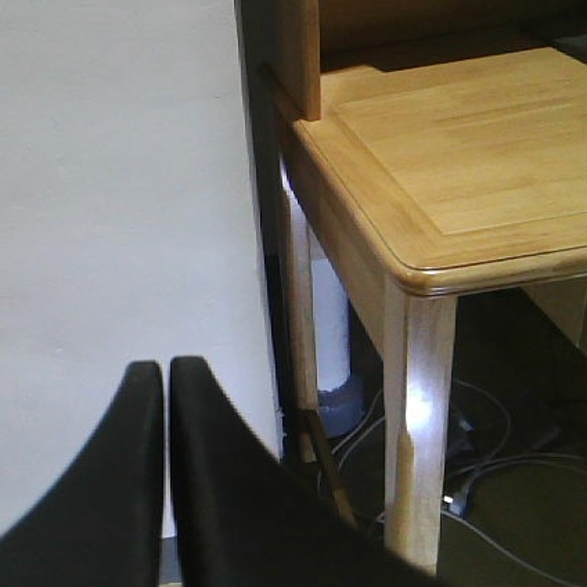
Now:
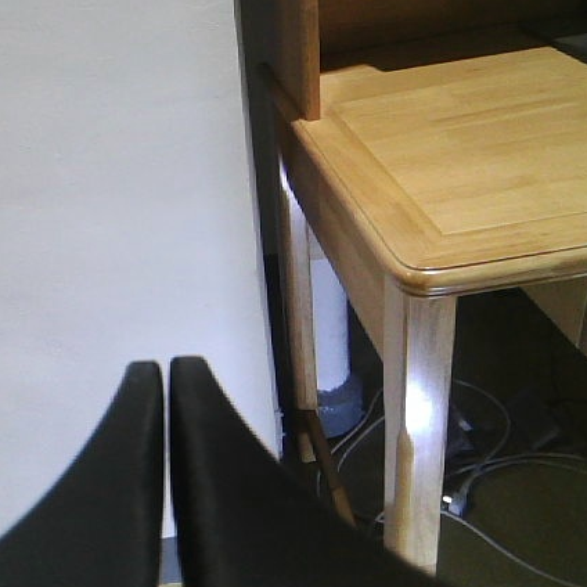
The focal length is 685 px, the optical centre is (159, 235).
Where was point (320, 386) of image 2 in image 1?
[321, 387]
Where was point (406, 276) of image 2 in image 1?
[406, 276]
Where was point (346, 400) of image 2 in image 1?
[347, 400]
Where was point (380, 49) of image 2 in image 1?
[380, 49]
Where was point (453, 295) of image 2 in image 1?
[453, 295]
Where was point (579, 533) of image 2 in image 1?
[579, 534]
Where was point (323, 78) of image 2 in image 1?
[323, 78]
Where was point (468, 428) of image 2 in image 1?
[469, 428]
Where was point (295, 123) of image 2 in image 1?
[296, 124]
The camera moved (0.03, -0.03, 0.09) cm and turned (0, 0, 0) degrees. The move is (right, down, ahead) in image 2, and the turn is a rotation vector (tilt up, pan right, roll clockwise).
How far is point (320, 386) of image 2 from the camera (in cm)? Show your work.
Same point in image 1: (321, 387)
Lens distortion: small
Without the rotation = (321, 387) rotated by (0, 0, 0) degrees = (321, 387)
Parallax in x = 321 - 320 = 1 px, too small to triangulate
Depth ≈ 125.4 cm
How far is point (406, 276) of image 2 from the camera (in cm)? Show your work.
Same point in image 1: (406, 276)
Lens distortion: small
Without the rotation = (406, 276) rotated by (0, 0, 0) degrees = (406, 276)
Parallax in x = 406 - 406 = 0 px, too small to triangulate
Depth ≈ 48.2 cm
